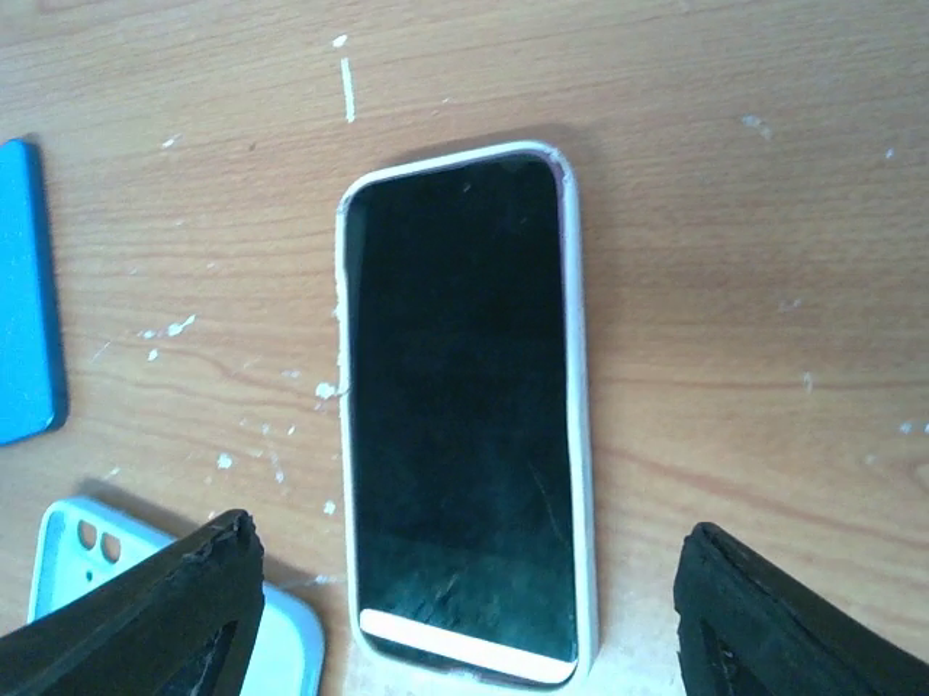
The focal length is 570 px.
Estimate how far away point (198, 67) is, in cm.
23.2
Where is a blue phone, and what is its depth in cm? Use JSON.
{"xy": [34, 387], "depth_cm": 26.1}
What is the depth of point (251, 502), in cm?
21.0
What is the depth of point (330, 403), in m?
0.196
